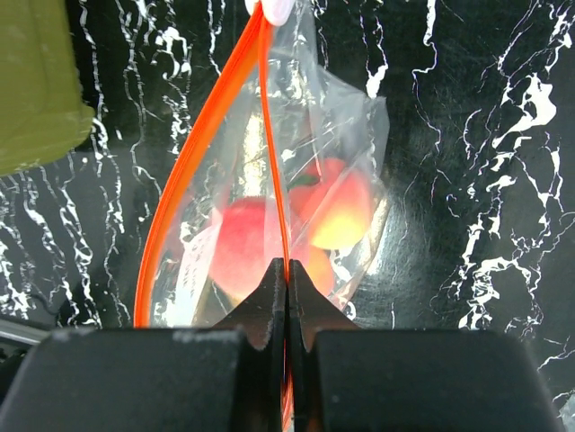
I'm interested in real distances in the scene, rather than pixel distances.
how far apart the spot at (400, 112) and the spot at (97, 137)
I get 31.2 centimeters.
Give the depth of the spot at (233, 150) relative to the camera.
That's 35.9 centimeters.
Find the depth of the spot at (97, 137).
Roughly 37.8 centimeters.
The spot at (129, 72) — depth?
Its depth is about 34.2 centimeters.
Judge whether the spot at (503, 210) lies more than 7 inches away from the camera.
Yes
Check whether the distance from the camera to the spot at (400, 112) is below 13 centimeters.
No
